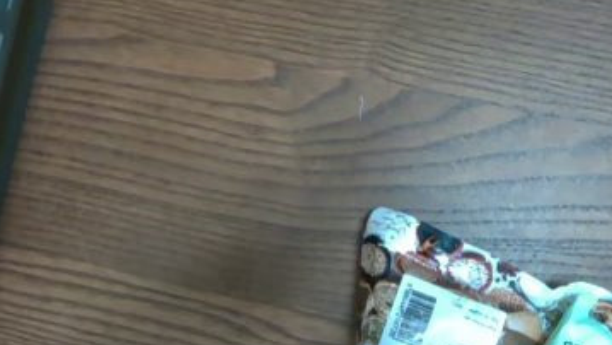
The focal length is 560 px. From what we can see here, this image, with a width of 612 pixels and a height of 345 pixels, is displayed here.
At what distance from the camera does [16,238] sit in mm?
302

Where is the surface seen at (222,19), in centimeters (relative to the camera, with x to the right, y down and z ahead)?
(-4.3, -8.0, 30.2)

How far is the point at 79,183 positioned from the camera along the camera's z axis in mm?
301

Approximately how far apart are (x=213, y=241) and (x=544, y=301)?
0.534ft

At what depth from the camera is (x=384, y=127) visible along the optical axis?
282mm

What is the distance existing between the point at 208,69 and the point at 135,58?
0.131 ft

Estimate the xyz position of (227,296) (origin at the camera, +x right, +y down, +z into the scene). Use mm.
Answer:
(-39, 63, 281)

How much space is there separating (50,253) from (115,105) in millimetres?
84

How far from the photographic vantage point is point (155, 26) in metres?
0.307

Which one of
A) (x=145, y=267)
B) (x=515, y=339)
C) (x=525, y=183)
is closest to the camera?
(x=515, y=339)

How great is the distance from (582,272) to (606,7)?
13.5 cm

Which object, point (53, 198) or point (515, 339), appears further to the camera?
point (53, 198)

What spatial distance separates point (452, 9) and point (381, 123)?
0.070 metres

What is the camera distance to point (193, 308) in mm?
283

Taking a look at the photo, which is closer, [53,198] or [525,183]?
[525,183]

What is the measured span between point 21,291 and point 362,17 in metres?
0.227

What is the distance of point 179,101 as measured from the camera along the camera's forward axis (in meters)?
0.299

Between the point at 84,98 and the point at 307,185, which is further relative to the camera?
the point at 84,98

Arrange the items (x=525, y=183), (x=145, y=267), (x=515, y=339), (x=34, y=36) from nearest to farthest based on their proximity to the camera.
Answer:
(x=515, y=339), (x=525, y=183), (x=145, y=267), (x=34, y=36)

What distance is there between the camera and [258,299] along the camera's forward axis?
0.279 metres

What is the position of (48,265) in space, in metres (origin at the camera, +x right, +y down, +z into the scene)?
(-0.133, 0.049, 0.297)

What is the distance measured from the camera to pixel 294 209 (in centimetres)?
28.2

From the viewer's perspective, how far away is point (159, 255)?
0.949ft
